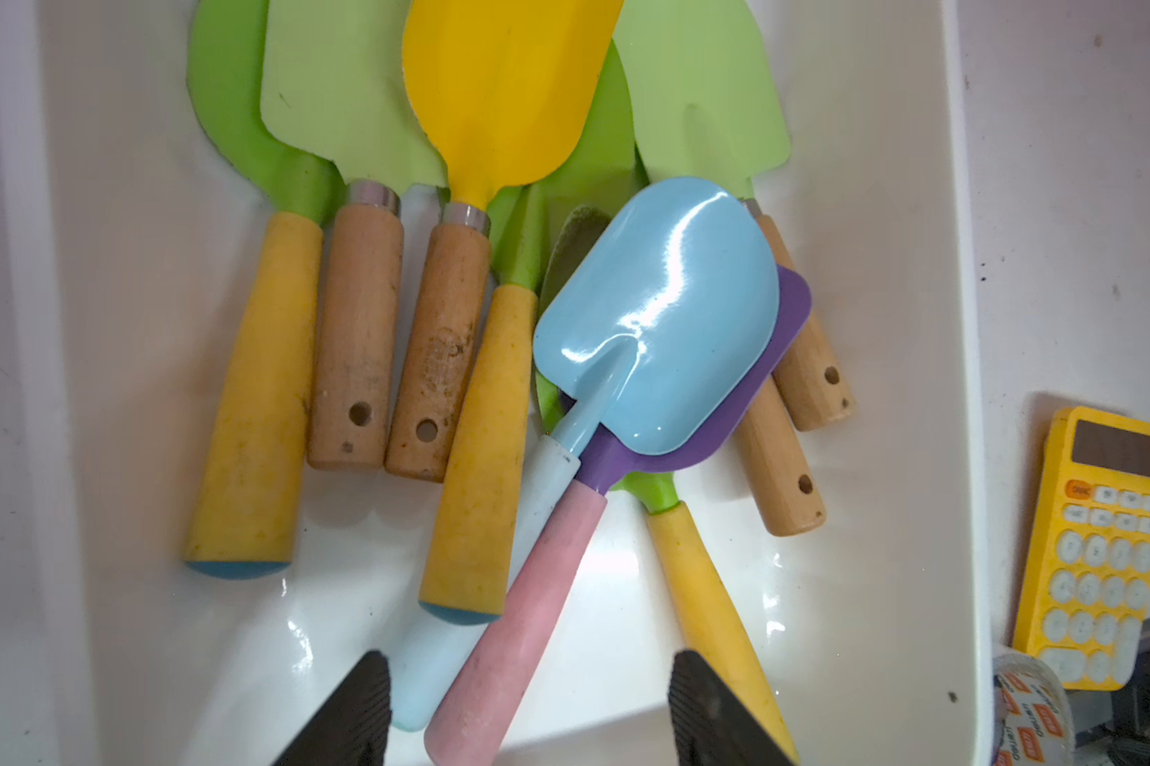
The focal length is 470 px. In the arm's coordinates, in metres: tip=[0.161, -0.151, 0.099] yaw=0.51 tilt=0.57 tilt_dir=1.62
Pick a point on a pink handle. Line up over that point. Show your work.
Pink handle: at (513, 634)
Going straight down, the gripper lands at: (491, 613)
Gap right in the picture ≈ 0.012 m
Gap up in the picture ≈ -0.017 m
Picture right, in the arm's axes = (cos(yaw), sin(yaw)) = (cos(0.51), sin(0.51)) = (0.873, 0.488)
Picture up, in the arm's axes = (-sin(yaw), cos(yaw)) = (-0.488, 0.873)
Move = gap right × picture right + gap up × picture up = 0.012 × (0.873, 0.488) + (-0.017) × (-0.488, 0.873) = (0.019, -0.009) m
Target = tip + move = (0.161, -0.151) + (0.019, -0.009) = (0.180, -0.160) m
Distance to move = √(0.019² + (-0.009)²) = 0.021 m
Lined up to begin with (within 0.02 m)? 0.021 ≥ 0.02, so no
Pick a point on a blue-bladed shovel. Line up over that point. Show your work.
Blue-bladed shovel: at (655, 313)
Going straight down, the gripper lands at: (491, 613)
Gap right in the picture ≈ 0.056 m
Gap up in the picture ≈ 0.084 m
Picture right, in the arm's axes = (cos(yaw), sin(yaw)) = (cos(0.51), sin(0.51)) = (0.873, 0.488)
Picture up, in the arm's axes = (-sin(yaw), cos(yaw)) = (-0.488, 0.873)
Move = gap right × picture right + gap up × picture up = 0.056 × (0.873, 0.488) + 0.084 × (-0.488, 0.873) = (0.008, 0.101) m
Target = tip + move = (0.161, -0.151) + (0.008, 0.101) = (0.169, -0.050) m
Distance to move = √(0.008² + 0.101²) = 0.101 m
Lined up to begin with (within 0.02 m)? 0.101 ≥ 0.02, so no
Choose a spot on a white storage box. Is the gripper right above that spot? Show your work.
White storage box: at (910, 366)
Going straight down, the gripper lands at: (491, 613)
Gap right in the picture ≈ 0.144 m
Gap up in the picture ≈ 0.069 m
Picture right, in the arm's axes = (cos(yaw), sin(yaw)) = (cos(0.51), sin(0.51)) = (0.873, 0.488)
Picture up, in the arm's axes = (-sin(yaw), cos(yaw)) = (-0.488, 0.873)
Move = gap right × picture right + gap up × picture up = 0.144 × (0.873, 0.488) + 0.069 × (-0.488, 0.873) = (0.092, 0.131) m
Target = tip + move = (0.161, -0.151) + (0.092, 0.131) = (0.253, -0.020) m
Distance to move = √(0.092² + 0.131²) = 0.160 m
Lined up (within 0.02 m)? 0.160 ≥ 0.02, so no
